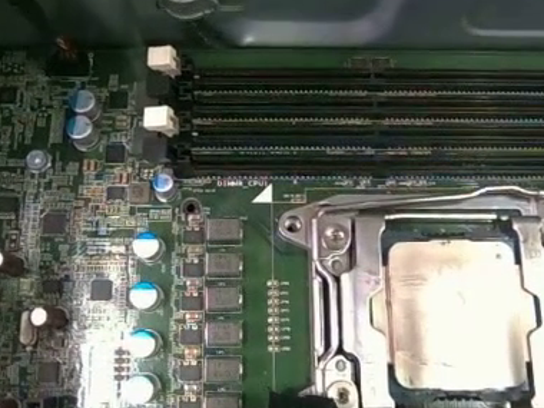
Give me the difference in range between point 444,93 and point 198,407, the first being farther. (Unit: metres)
About 0.026 m.
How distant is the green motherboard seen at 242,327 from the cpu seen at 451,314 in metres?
Estimated: 0.062 m.
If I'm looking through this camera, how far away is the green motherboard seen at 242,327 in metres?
Its depth is about 0.173 m.
